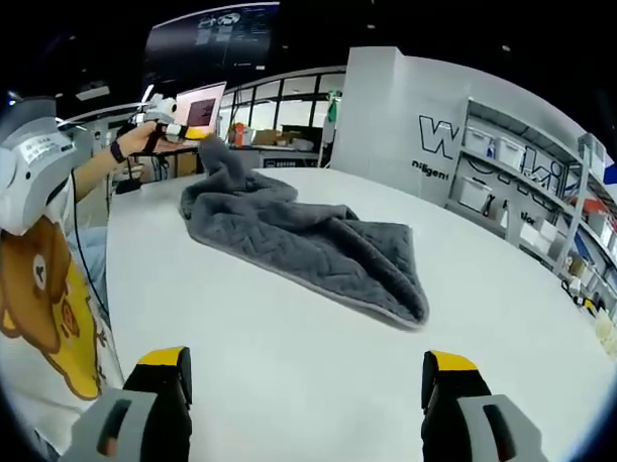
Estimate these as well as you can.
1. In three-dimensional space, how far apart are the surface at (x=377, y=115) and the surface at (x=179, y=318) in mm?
3130 mm
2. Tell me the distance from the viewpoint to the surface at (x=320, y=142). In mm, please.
2828 mm
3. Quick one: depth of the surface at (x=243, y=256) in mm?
268 mm
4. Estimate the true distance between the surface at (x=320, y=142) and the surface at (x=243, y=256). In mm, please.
2877 mm
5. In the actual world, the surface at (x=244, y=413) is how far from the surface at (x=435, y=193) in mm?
3003 mm
